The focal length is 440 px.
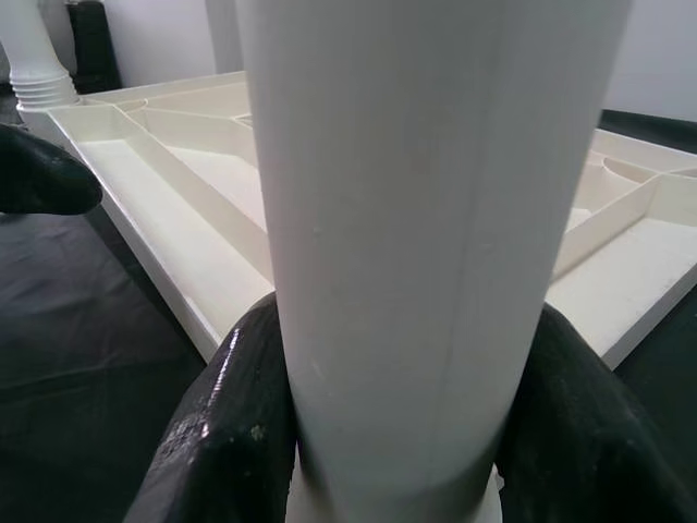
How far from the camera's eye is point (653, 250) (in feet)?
0.737

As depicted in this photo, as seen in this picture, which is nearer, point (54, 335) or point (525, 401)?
point (525, 401)

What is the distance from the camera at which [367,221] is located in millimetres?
50

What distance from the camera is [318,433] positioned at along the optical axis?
64 millimetres

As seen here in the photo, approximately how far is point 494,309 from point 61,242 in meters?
0.291

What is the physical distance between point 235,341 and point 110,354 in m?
0.153

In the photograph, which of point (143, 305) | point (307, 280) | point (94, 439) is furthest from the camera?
point (143, 305)

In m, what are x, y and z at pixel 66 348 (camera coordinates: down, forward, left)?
(0.041, 0.193, 0.124)

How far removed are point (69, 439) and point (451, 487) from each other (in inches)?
5.89

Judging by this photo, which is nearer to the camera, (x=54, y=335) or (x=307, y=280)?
(x=307, y=280)

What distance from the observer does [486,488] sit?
0.233 feet

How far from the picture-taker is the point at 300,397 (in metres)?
0.063

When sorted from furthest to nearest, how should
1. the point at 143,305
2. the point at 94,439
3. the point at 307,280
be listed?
the point at 143,305 → the point at 94,439 → the point at 307,280

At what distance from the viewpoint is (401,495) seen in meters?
0.064

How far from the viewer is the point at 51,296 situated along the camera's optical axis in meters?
0.223

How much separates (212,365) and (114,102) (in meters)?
0.393

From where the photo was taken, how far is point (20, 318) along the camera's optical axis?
0.208 m

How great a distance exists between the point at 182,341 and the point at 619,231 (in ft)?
0.769

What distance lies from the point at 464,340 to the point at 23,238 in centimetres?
30.8

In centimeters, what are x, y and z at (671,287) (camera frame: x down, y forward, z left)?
(1.4, 18.9, -13.9)

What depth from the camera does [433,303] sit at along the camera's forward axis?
0.052m

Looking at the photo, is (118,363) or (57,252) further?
(57,252)

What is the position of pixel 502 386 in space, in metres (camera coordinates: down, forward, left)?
(0.017, 0.059, -0.021)
